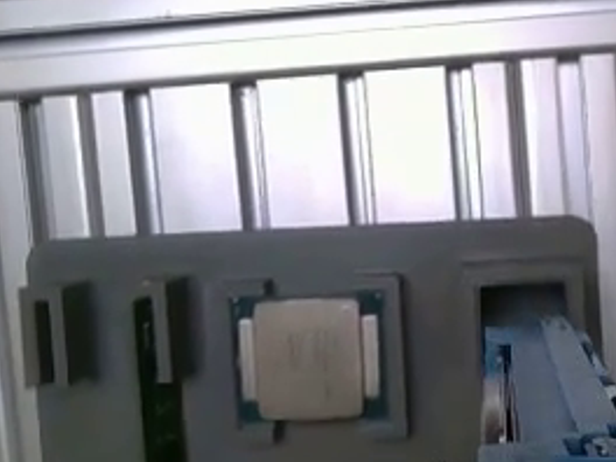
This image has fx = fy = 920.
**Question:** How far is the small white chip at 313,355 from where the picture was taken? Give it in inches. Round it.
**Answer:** About 13 in.

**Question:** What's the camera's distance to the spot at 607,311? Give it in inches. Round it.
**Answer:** About 13 in.

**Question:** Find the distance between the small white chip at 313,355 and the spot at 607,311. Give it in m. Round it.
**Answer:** About 0.11 m.

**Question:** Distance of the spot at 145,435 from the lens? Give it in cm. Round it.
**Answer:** About 33 cm.

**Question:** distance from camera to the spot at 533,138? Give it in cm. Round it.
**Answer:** About 33 cm.

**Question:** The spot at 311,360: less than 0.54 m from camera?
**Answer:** Yep.

